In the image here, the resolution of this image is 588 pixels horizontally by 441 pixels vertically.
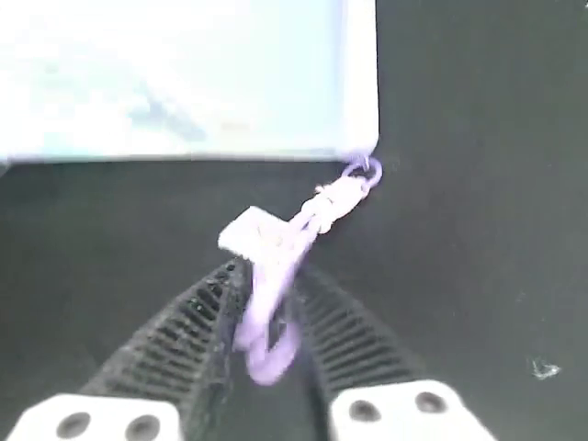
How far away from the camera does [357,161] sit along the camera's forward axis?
0.243 meters

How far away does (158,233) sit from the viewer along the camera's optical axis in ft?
0.714

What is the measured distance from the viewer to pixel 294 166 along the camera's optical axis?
0.764 ft

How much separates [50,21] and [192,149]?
0.087 meters

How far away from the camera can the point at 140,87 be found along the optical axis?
20.9 cm

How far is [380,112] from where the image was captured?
0.248 metres

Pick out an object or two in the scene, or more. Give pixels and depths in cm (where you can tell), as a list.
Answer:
- pouch (183, 83): 21.5 cm
- purple zipper pull strap (276, 266)

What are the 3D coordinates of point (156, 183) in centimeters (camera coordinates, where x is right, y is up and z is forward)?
(-6.8, 1.7, 21.4)

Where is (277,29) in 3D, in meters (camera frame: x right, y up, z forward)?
(-0.006, 0.101, 0.226)

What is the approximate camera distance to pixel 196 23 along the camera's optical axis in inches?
8.44

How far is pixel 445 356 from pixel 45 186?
0.822 ft

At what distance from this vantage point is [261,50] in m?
0.224

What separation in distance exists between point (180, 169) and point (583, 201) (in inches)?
10.74

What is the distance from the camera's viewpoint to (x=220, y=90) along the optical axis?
0.220 meters

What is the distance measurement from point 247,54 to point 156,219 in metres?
0.100
